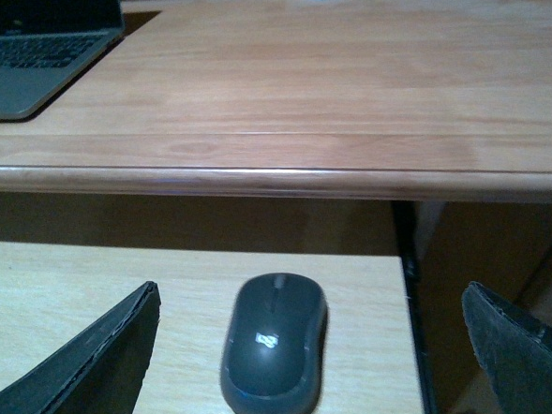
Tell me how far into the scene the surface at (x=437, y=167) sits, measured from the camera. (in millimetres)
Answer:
243 mm
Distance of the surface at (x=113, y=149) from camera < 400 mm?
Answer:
yep
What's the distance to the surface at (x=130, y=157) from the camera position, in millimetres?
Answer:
276 mm
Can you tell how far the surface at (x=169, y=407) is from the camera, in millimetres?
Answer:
213 mm
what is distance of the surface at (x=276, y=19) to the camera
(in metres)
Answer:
0.532 m
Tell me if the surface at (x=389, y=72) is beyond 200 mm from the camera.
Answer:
yep
